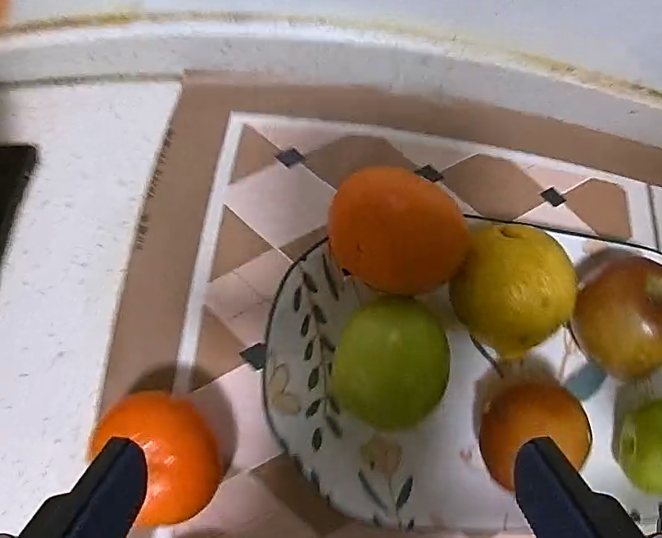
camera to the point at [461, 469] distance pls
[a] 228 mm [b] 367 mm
[a] 228 mm
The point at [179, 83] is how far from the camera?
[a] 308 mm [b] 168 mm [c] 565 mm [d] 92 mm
[a] 308 mm
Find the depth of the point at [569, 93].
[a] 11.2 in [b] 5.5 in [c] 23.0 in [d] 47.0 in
[a] 11.2 in
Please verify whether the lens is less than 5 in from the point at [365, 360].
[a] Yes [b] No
[b] No
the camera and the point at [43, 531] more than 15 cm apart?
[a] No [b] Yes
[a] No
